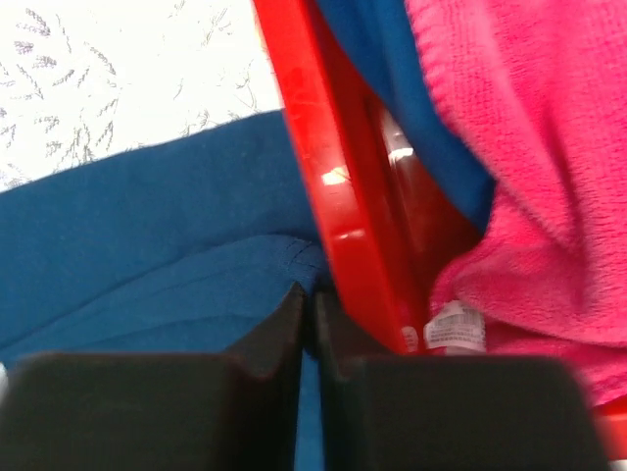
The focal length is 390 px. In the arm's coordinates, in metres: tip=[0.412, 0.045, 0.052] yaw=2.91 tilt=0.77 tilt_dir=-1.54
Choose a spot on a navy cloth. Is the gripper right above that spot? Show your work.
Navy cloth: pixel (370, 29)
Going straight down, the gripper lands at: (329, 270)
Error right in the image ≈ 0.024 m
Error up in the image ≈ 0.085 m
Image right, in the arm's axes = (cos(yaw), sin(yaw)) = (cos(2.91), sin(2.91)) = (-0.973, 0.230)
Image up, in the arm's axes = (-sin(yaw), cos(yaw)) = (-0.230, -0.973)
Move = error right × image right + error up × image up = 0.024 × (-0.973, 0.230) + 0.085 × (-0.230, -0.973) = (-0.043, -0.077) m
New position = tip + move = (0.412, 0.045) + (-0.043, -0.077) = (0.369, -0.032) m
Length of the move = √((-0.043)² + (-0.077)²) = 0.088 m
Lined up (within 0.02 m)? 0.088 ≥ 0.02, so no
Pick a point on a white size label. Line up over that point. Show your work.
White size label: pixel (458, 328)
Going straight down, the gripper lands at: (329, 270)
Error right in the image ≈ 0.055 m
Error up in the image ≈ -0.010 m
Image right, in the arm's axes = (cos(yaw), sin(yaw)) = (cos(2.91), sin(2.91)) = (-0.973, 0.230)
Image up, in the arm's axes = (-sin(yaw), cos(yaw)) = (-0.230, -0.973)
Move = error right × image right + error up × image up = 0.055 × (-0.973, 0.230) + (-0.010) × (-0.230, -0.973) = (-0.051, 0.022) m
New position = tip + move = (0.412, 0.045) + (-0.051, 0.022) = (0.361, 0.067) m
Length of the move = √((-0.051)² + 0.022²) = 0.056 m
Lined up before the move (within 0.02 m)? 0.056 ≥ 0.02, so no
